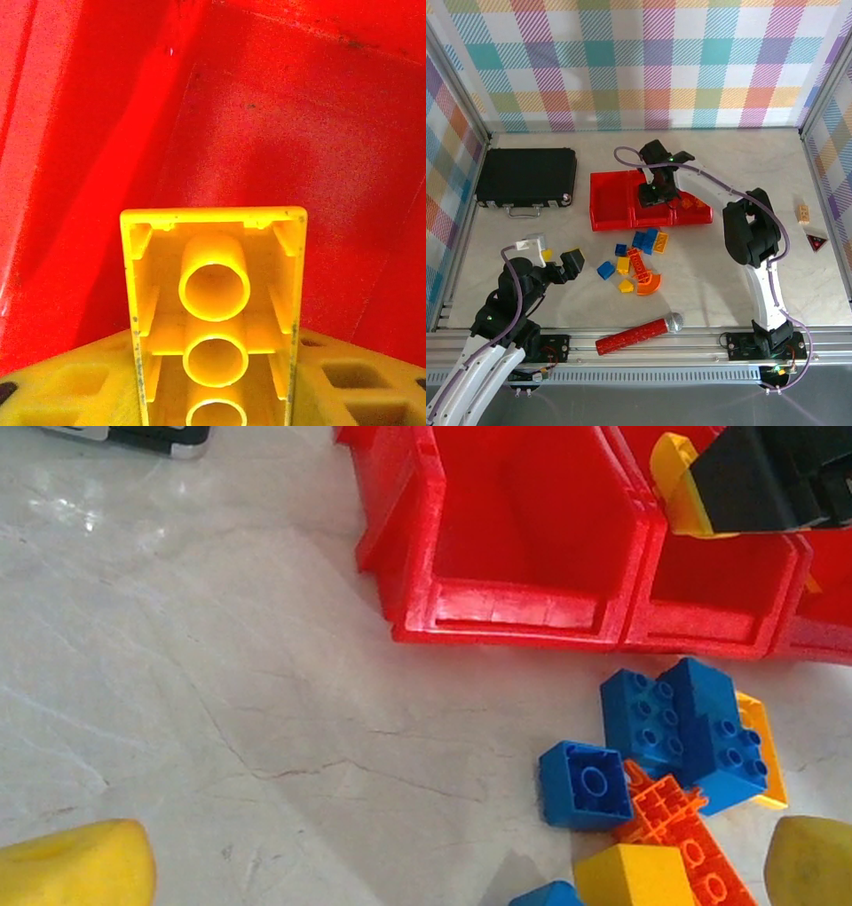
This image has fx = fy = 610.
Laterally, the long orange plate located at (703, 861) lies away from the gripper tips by 4.3 inches to the right.
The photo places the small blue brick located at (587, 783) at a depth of 10.6 inches.
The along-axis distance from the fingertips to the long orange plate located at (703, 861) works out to 4.9 inches.
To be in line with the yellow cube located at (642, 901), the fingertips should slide 2.8 inches to the right.
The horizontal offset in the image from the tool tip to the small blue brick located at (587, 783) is 2.3 inches to the right.
